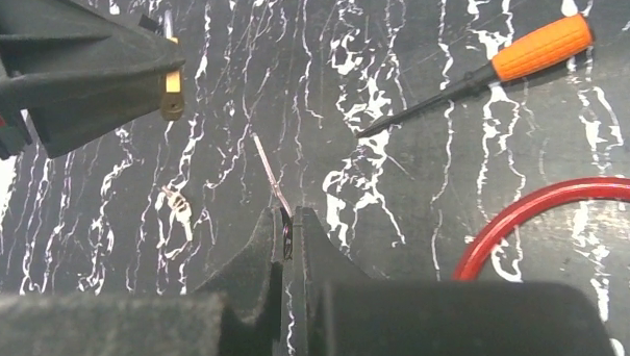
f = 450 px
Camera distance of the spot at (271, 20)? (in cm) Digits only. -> 48
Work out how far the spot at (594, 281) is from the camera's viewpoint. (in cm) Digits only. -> 29
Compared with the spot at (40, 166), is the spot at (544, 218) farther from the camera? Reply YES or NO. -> NO
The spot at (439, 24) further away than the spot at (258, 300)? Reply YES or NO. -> YES
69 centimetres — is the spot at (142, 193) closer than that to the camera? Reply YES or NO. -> YES
